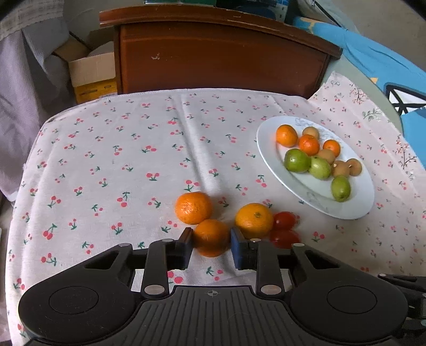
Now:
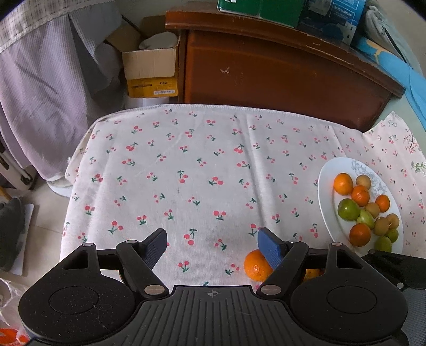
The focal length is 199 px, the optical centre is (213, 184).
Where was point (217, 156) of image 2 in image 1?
[151, 130]
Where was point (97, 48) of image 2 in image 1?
[46, 59]
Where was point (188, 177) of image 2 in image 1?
[122, 149]
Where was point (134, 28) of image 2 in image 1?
[81, 43]
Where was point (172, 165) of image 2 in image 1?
[108, 143]
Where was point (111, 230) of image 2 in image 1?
[50, 205]
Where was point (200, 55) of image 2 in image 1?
[131, 47]
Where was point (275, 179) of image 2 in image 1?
[210, 140]
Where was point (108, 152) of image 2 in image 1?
[53, 142]
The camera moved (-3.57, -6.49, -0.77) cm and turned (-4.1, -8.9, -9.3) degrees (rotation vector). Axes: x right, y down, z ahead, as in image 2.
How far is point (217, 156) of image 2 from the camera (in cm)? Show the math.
In image 1: (151, 130)
Lens distortion: too large to triangulate
Depth by eye ≈ 26.5 cm
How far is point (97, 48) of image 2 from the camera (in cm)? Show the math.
In image 1: (46, 59)
Lens distortion: too large to triangulate
Depth by eye ≈ 28.1 cm
